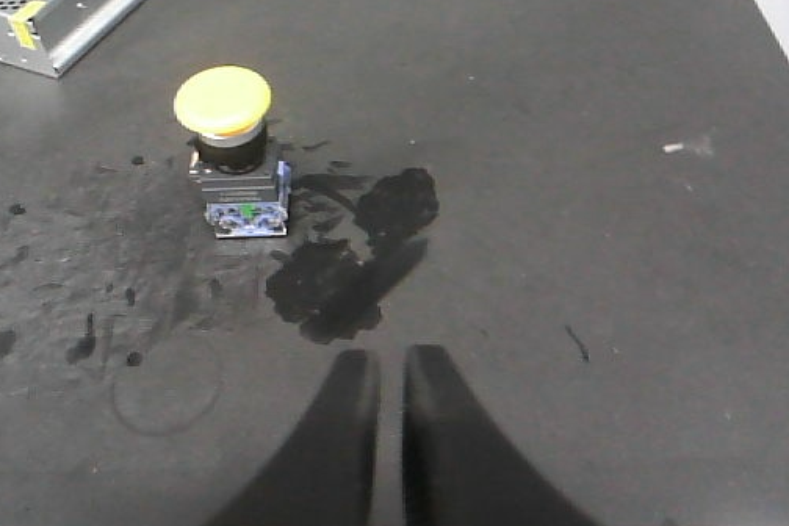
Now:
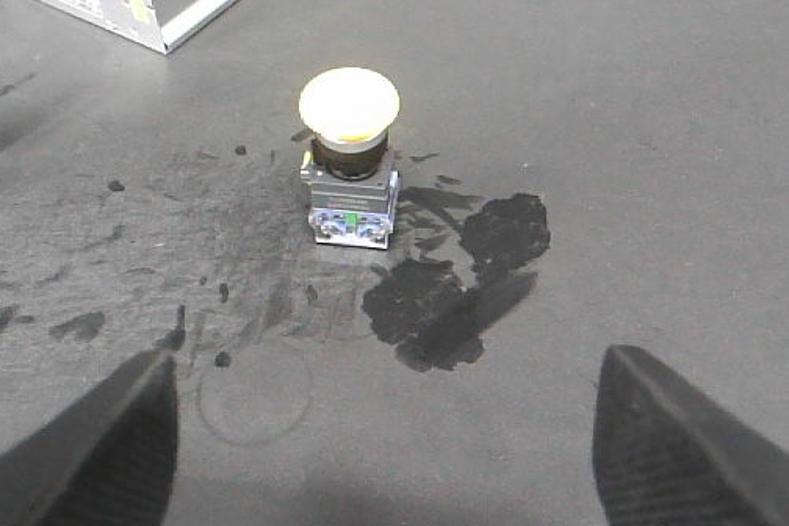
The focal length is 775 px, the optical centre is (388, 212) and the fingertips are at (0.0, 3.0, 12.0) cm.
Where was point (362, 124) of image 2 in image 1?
[237, 118]
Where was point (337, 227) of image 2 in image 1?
[234, 221]
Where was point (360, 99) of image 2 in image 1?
[233, 95]
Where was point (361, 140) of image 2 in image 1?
[238, 133]
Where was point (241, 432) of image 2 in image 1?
[157, 423]
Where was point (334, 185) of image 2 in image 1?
[222, 180]
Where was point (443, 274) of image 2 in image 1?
[341, 252]
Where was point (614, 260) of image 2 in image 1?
[498, 218]
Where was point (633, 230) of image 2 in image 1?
[514, 189]
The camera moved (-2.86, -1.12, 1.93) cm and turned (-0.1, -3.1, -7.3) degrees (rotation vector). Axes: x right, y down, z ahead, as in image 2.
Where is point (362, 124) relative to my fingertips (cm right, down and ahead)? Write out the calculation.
In image 1: (237, 118)
Lens distortion: small
With the camera's turn undone = (237, 118) rotated by (0.1, 3.1, 7.3) degrees = (293, 102)
Shift in x = 293 - 362 = -69 px
Pixels from centre = 293 - 388 = -95 px
Depth = (focal length * move right - pixels from centre * move ahead) / shift = (775 * (-2.86) - (-95) * 1.93) / (-69) = (-2216.5 - (-183.35)) / (-69) = -2033.15 / (-69) = 29.5 cm
Right of the camera = (x - centre x) * depth / focal length = (362 - 388) * 29.5 / 775 = -1.0 cm
Down from the camera = (y - centre y) * depth / focal length = (124 - 212) * 29.5 / 775 = -3.3 cm
Offset = (right, down, depth) - fingertips = (-1.0, -3.3, 29.5) - (0.0, 3.0, 12.0) = (-1.0, -6.3, 17.5) cm
Would the fingertips close on that exact spot? no
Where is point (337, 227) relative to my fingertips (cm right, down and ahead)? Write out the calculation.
In image 1: (234, 221)
Lens distortion: small
With the camera's turn undone = (234, 221) rotated by (0.1, 3.1, 7.3) degrees = (277, 203)
Shift in x = 277 - 337 = -60 px
Pixels from centre = 277 - 388 = -111 px
Depth = (focal length * move right - pixels from centre * move ahead) / shift = (775 * (-2.86) - (-111) * 1.93) / (-60) = (-2216.5 - (-214.23)) / (-60) = -2002.27 / (-60) = 33.4 cm
Right of the camera = (x - centre x) * depth / focal length = (337 - 388) * 33.4 / 775 = -2.2 cm
Down from the camera = (y - centre y) * depth / focal length = (227 - 212) * 33.4 / 775 = 0.6 cm
Offset = (right, down, depth) - fingertips = (-2.2, 0.6, 33.4) - (0.0, 3.0, 12.0) = (-2.2, -2.4, 21.4) cm
Would the fingertips close on that exact spot? no
